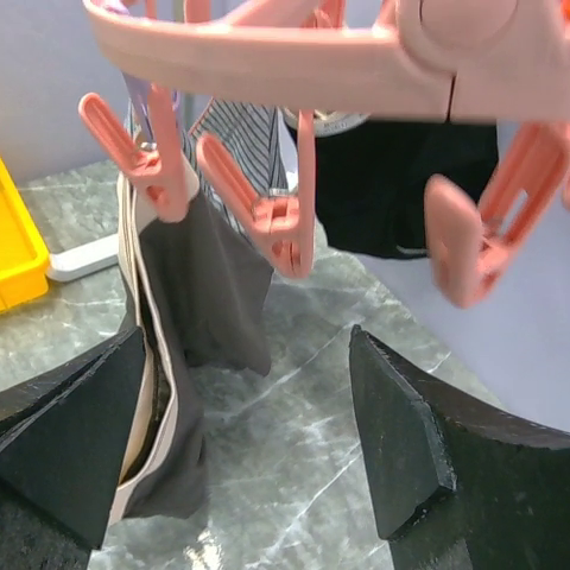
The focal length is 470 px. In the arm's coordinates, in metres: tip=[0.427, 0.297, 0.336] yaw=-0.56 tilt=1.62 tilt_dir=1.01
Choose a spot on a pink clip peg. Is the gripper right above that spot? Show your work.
Pink clip peg: pixel (154, 172)
Spot straight below the gripper: (227, 564)
Offset right in the picture ≈ -0.036 m
Offset up in the picture ≈ 0.063 m
Picture right, in the arm's axes = (cos(yaw), sin(yaw)) = (cos(-0.56), sin(-0.56)) = (0.847, -0.531)
Picture up, in the arm's axes = (-sin(yaw), cos(yaw)) = (0.531, 0.847)
Move = offset right × picture right + offset up × picture up = -0.036 × (0.847, -0.531) + 0.063 × (0.531, 0.847) = (0.003, 0.072) m
Goal = tip + move = (0.427, 0.297) + (0.003, 0.072) = (0.430, 0.369) m
Length of the move = √(0.003² + 0.072²) = 0.072 m
Lined up (within 0.02 m)? 0.072 ≥ 0.02, so no
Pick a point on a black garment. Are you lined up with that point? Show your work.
Black garment: pixel (374, 169)
Spot straight below the gripper: (227, 564)
Offset right in the picture ≈ 0.123 m
Offset up in the picture ≈ 0.298 m
Picture right, in the arm's axes = (cos(yaw), sin(yaw)) = (cos(-0.56), sin(-0.56)) = (0.847, -0.531)
Picture up, in the arm's axes = (-sin(yaw), cos(yaw)) = (0.531, 0.847)
Move = offset right × picture right + offset up × picture up = 0.123 × (0.847, -0.531) + 0.298 × (0.531, 0.847) = (0.262, 0.187) m
Goal = tip + move = (0.427, 0.297) + (0.262, 0.187) = (0.689, 0.484) m
Length of the move = √(0.262² + 0.187²) = 0.322 m
Lined up (within 0.02 m)? 0.322 ≥ 0.02, so no
